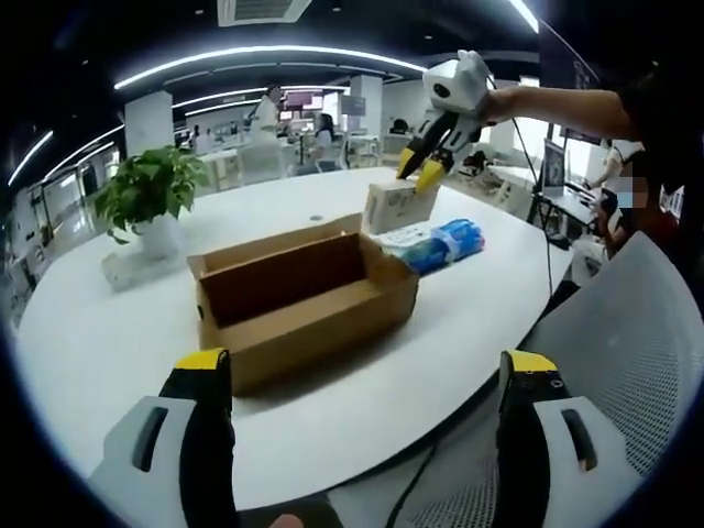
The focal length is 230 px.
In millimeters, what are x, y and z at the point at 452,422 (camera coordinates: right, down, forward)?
(110, 206, 215)

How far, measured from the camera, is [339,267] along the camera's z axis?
419mm

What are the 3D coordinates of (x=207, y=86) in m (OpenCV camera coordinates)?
(-3.876, -4.203, 3.663)

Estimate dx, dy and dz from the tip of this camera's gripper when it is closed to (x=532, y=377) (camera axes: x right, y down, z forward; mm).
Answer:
(76, 2, -55)

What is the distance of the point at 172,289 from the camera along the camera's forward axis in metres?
0.38

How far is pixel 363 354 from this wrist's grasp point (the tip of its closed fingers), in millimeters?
197

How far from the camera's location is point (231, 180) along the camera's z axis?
3.74m

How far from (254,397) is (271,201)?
73.0cm

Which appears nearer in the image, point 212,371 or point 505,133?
point 212,371

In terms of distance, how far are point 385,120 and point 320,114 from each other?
14.516ft

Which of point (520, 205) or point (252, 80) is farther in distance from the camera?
point (252, 80)

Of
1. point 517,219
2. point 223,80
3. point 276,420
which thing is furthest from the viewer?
point 223,80

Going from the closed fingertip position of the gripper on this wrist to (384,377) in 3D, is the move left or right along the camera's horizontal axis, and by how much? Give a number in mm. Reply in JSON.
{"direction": "right", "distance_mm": 31}

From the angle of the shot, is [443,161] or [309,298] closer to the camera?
[443,161]

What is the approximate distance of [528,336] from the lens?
12.53 inches

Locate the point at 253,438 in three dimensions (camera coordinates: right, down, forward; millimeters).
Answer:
(-125, 210, 182)

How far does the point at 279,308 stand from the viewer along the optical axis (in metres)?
0.36

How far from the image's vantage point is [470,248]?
1.694 ft

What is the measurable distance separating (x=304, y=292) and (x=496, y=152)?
5246 millimetres

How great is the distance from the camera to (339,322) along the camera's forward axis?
25.8 cm

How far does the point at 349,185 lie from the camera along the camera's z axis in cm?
100.4

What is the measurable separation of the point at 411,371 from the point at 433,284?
200mm

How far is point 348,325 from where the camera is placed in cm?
27.1

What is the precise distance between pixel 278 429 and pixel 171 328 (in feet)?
0.89

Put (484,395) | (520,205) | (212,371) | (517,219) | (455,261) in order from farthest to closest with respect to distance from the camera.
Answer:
(520,205) → (517,219) → (455,261) → (484,395) → (212,371)

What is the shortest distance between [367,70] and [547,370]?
6888 mm

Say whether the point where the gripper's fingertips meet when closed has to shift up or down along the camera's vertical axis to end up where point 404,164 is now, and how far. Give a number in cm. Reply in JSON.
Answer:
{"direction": "up", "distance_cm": 17.1}
